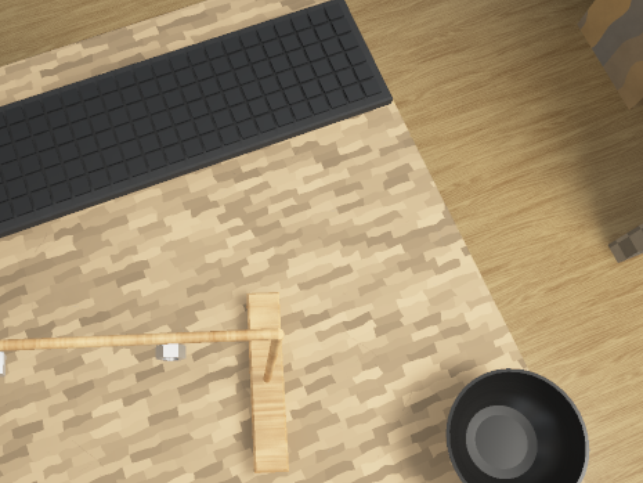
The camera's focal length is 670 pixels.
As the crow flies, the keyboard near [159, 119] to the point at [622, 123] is 113.2 cm.
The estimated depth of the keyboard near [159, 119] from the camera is 65.6 cm.
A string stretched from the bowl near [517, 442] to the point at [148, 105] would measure 46.8 cm.
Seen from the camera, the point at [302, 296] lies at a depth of 63.1 cm.
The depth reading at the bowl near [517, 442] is 60.6 cm.
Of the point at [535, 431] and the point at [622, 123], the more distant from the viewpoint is the point at [622, 123].
